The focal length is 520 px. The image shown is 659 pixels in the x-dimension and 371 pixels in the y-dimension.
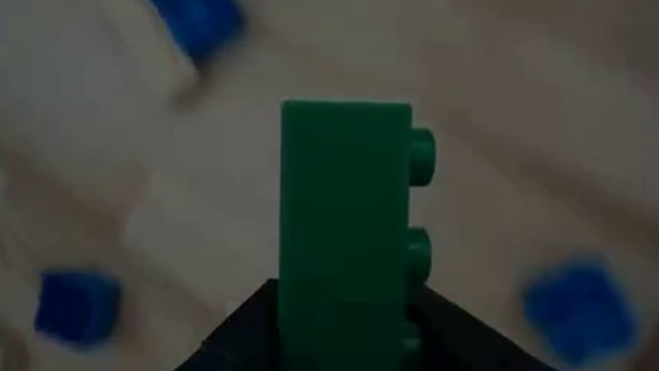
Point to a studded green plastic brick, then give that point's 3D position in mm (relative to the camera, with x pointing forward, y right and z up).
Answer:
[344, 263], at (82, 2, -12)

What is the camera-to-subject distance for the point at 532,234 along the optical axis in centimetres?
22.7

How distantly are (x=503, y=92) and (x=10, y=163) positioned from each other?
261 mm

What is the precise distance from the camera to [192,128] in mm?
262

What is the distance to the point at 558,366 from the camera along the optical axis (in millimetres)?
223

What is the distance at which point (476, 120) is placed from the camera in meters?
0.235

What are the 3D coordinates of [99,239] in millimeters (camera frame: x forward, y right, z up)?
(270, -122, -29)

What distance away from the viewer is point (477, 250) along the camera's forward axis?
23.1cm

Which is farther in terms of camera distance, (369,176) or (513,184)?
(513,184)

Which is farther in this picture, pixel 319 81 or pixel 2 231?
pixel 2 231

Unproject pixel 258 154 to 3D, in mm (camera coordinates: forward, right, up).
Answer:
(255, -35, 15)

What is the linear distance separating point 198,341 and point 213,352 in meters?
0.200

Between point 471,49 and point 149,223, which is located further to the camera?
point 149,223

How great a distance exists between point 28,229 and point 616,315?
0.287 metres

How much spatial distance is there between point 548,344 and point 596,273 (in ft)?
0.109

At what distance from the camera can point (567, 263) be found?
0.734ft

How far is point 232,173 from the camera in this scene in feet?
0.841

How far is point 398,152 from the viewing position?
3.21 inches
